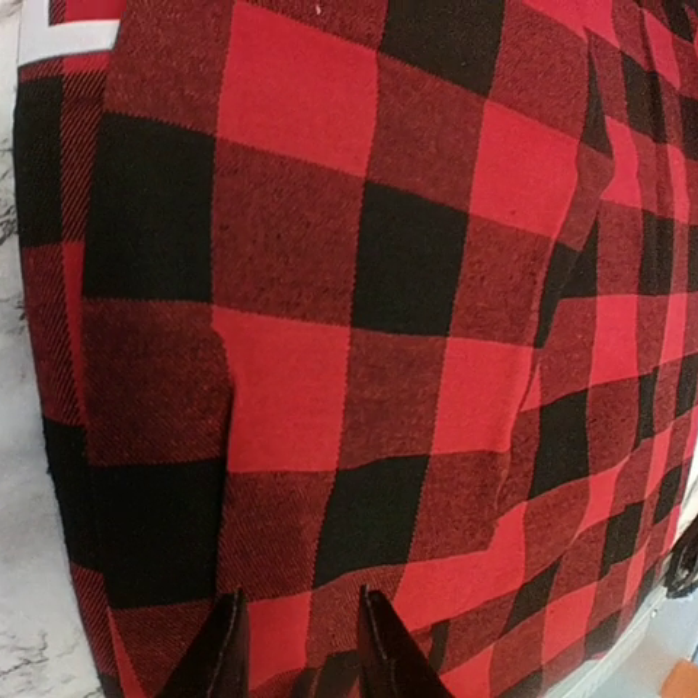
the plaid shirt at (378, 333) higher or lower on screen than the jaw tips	higher
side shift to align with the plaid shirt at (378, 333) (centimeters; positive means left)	-2.0
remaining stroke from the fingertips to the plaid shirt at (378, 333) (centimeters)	5.6
